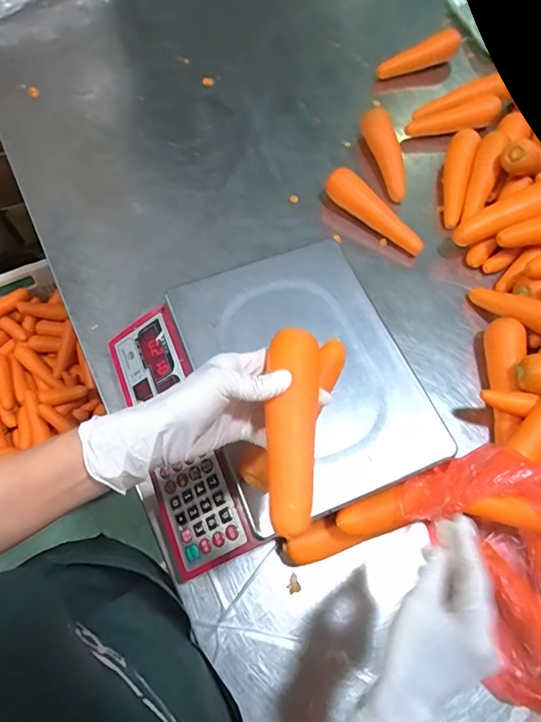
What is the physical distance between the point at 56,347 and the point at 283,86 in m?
0.85

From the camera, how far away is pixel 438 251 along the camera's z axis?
0.70 m

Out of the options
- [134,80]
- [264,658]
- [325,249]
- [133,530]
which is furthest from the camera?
[133,530]

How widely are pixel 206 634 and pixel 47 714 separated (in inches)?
11.53

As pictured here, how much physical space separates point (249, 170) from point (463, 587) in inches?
25.86

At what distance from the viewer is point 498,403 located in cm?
53.7

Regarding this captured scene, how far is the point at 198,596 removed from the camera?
1.614 ft

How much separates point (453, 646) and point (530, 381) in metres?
0.35

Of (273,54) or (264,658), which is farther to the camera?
(273,54)

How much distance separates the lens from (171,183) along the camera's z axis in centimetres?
72.8

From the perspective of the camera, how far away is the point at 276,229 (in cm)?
70.5

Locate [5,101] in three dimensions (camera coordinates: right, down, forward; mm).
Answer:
(-486, -474, 833)

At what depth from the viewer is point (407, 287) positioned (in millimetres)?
668

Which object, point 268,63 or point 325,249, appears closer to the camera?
point 325,249

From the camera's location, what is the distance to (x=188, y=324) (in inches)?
20.56

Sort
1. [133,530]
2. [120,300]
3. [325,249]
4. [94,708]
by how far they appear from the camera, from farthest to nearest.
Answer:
1. [133,530]
2. [120,300]
3. [325,249]
4. [94,708]

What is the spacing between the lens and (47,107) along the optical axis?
837 millimetres

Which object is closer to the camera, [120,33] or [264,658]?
[264,658]

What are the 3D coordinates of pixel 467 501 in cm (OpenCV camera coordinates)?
(19.6, 14.0, 45.4)

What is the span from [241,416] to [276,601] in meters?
0.25

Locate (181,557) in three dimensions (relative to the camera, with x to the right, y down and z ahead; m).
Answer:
(-0.092, 0.203, 0.470)

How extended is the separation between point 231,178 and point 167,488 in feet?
1.63

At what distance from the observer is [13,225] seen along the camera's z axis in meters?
1.34
